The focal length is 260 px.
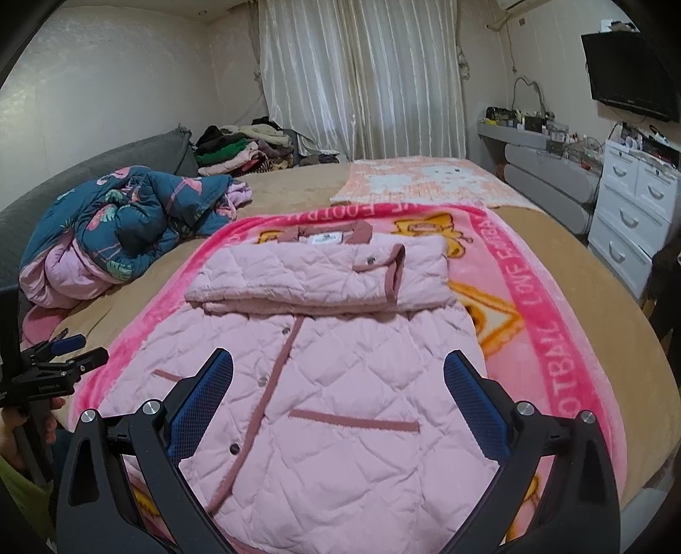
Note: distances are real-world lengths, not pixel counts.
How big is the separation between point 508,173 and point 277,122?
235.7 centimetres

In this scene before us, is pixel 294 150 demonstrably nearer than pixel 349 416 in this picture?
No

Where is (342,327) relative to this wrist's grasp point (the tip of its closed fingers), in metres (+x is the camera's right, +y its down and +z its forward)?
(0.005, 0.033, 0.249)

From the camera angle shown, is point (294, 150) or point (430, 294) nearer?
point (430, 294)

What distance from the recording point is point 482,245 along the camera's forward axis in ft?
1.784

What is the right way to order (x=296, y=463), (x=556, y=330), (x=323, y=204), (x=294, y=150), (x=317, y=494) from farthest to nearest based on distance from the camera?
1. (x=294, y=150)
2. (x=323, y=204)
3. (x=556, y=330)
4. (x=296, y=463)
5. (x=317, y=494)

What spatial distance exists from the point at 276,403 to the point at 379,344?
0.154 metres

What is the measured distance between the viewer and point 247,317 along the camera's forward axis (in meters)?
0.429

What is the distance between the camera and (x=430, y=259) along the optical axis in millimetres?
434

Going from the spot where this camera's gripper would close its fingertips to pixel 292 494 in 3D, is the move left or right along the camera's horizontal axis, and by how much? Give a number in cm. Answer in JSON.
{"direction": "left", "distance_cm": 4.3}

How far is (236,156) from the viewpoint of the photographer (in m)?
1.924

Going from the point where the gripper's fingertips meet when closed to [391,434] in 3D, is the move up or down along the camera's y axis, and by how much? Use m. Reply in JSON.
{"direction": "down", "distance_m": 0.119}

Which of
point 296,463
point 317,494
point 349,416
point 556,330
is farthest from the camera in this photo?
point 556,330

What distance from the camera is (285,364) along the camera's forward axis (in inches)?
13.08

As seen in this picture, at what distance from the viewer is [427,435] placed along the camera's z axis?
22.0cm

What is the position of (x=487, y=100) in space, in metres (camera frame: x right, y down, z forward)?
(1.634, -1.958, 2.008)

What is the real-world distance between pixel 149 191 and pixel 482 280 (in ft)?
3.606

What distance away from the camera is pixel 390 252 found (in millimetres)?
432

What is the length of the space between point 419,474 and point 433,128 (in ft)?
9.622

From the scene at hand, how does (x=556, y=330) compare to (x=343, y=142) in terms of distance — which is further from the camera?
(x=343, y=142)

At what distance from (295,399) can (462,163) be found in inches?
63.42

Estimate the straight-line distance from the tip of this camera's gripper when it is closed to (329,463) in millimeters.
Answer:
157

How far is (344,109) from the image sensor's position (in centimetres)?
227.7

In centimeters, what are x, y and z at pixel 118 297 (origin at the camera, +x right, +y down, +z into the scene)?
(-74.1, 6.0, 64.9)

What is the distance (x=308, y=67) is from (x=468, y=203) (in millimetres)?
2460

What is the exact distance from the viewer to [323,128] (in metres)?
2.480

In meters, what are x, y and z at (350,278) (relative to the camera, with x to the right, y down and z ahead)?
(0.019, -0.002, 0.413)
